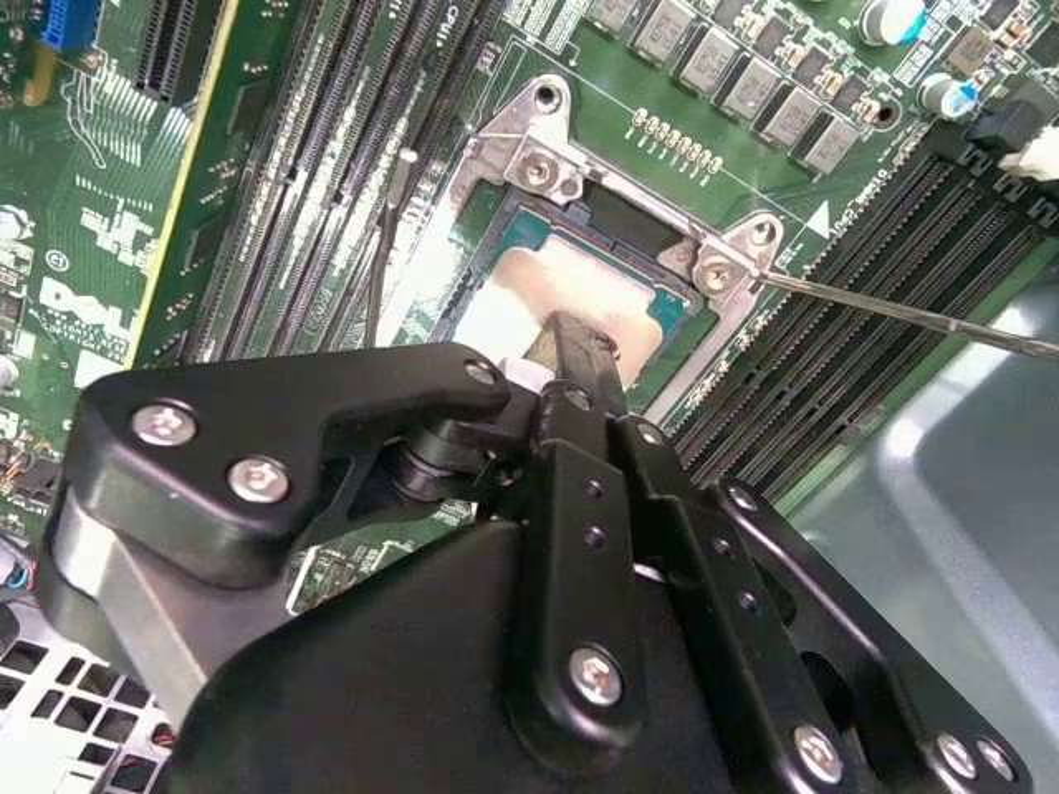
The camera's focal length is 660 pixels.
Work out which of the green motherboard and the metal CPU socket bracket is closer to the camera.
the green motherboard
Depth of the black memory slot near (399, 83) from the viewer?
5.2 in
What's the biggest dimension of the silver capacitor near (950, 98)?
0.4 in
